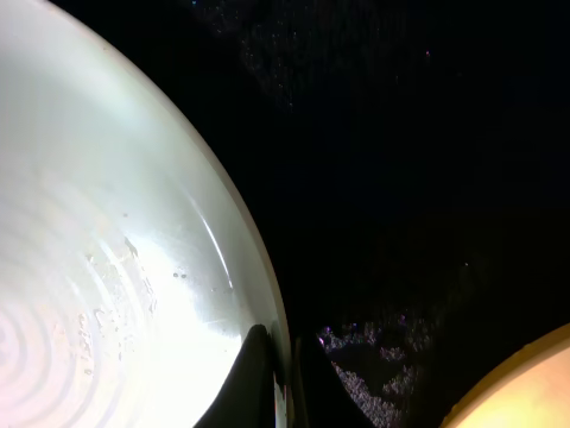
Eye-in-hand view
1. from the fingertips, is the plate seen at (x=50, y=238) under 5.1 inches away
Yes
